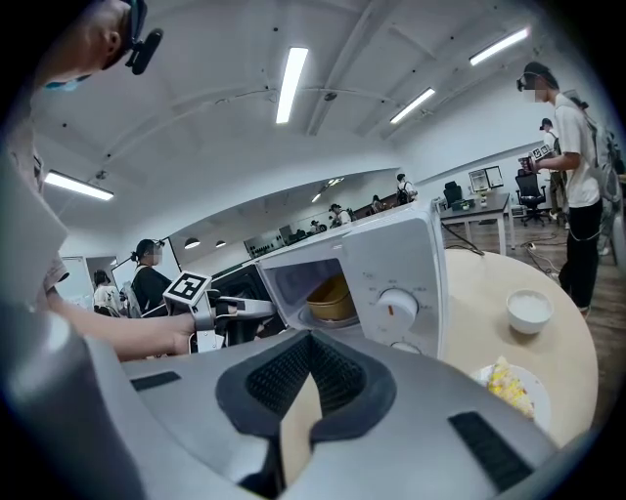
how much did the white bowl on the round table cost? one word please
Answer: unknown
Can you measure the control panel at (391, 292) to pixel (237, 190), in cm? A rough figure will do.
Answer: About 315 cm.
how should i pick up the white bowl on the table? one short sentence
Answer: grip it gently by the rim and keep it level so nothing spills.
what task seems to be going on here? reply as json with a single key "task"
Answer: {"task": "putting food in or taking it out of a microwave"}
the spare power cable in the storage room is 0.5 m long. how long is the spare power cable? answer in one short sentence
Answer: the spare power cable is 0.5 m long.
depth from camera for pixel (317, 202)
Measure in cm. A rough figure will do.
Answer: About 454 cm.
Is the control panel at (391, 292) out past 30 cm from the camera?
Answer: No.
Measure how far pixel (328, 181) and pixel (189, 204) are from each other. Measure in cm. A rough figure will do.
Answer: About 302 cm.
